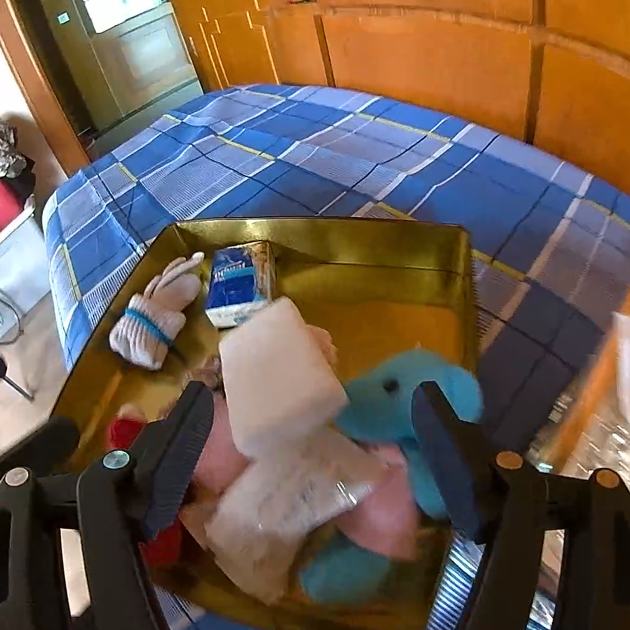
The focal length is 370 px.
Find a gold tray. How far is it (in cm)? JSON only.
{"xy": [387, 286], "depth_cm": 29.9}
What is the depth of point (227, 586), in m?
0.167
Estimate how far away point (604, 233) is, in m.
0.277
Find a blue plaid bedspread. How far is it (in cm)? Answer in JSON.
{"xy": [559, 244], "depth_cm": 28.2}
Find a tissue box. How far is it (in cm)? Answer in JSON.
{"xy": [241, 270], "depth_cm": 30.1}
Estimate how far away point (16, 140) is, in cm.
96.7
